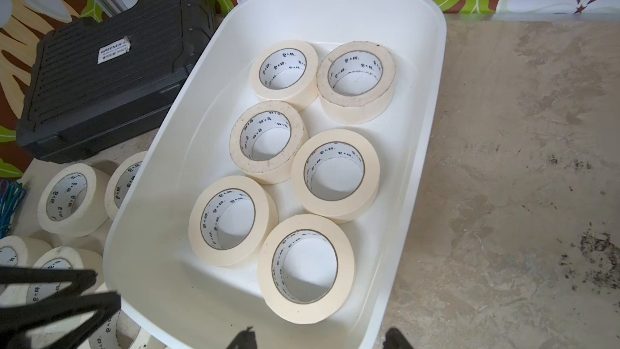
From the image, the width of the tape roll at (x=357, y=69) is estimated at 11.0 centimetres.
